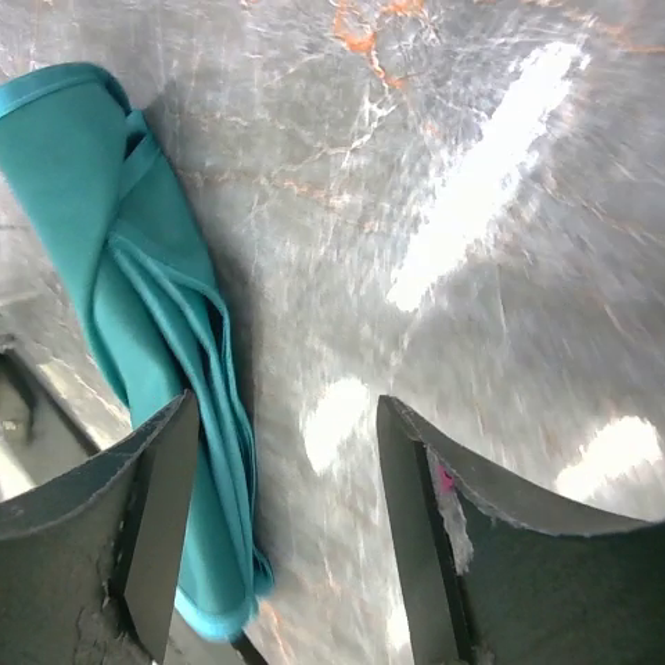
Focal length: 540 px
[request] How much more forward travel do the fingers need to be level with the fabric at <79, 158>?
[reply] 4.0 inches.
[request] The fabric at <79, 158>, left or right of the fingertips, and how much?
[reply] 3.1 inches to the left.
